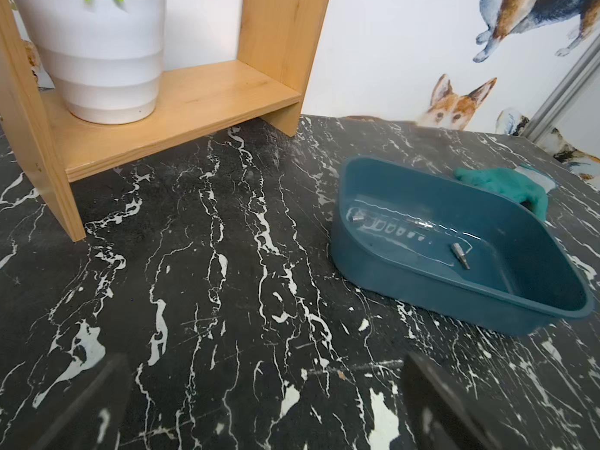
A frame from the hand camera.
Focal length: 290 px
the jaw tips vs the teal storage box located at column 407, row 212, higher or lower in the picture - Lower
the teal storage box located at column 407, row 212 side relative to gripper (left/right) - Right
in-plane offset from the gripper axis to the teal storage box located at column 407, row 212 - Right: 192 mm, then down: 100 mm
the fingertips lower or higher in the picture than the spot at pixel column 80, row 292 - Lower
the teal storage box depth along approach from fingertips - 287 mm
